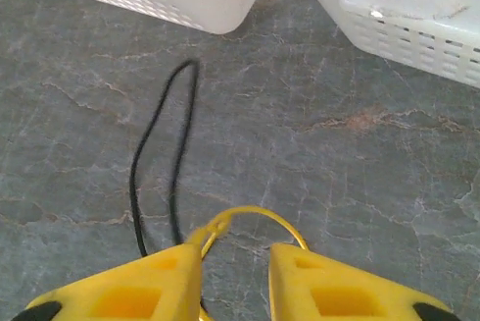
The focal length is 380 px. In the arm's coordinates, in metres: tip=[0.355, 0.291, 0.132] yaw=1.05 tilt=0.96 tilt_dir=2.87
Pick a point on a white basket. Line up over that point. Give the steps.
White basket: pixel (464, 23)
Where the gripper would land: (312, 284)
Gap right in the image ~ 0.065 m
Gap up in the image ~ 0.059 m
Image right, in the arm's axes = (cos(yaw), sin(yaw)) = (cos(1.05), sin(1.05)) = (0.498, 0.867)
Image up, in the arm's axes = (-sin(yaw), cos(yaw)) = (-0.867, 0.498)
Move = gap right * image right + gap up * image up = 0.065 * (0.498, 0.867) + 0.059 * (-0.867, 0.498) = (-0.019, 0.086) m
New position = tip + move = (0.355, 0.291) + (-0.019, 0.086) = (0.336, 0.377) m
Length of the move = sqrt((-0.019)**2 + 0.086**2) = 0.088 m
Lined up already (within 0.02 m)? 0.088 >= 0.02, so no
